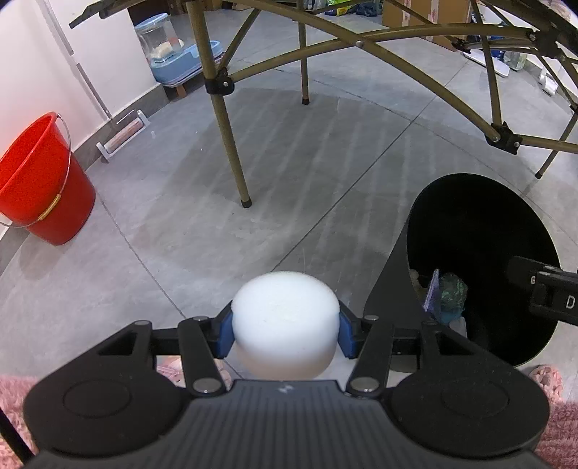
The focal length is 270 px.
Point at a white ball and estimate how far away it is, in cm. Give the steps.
Pixel: (285, 315)
Opposite edges: (232, 325), (339, 325)
Size in pixels = 339 − 232 = 107 px
Physical size ≈ 5.0 cm
Depth = focal length × physical size / size in pixels = 270 × 5.0 / 107 = 12.6 cm
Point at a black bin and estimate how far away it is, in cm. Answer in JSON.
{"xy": [466, 223], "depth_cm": 32.6}
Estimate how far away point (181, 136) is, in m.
0.77
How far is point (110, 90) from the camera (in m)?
0.68
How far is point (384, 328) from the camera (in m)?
0.10
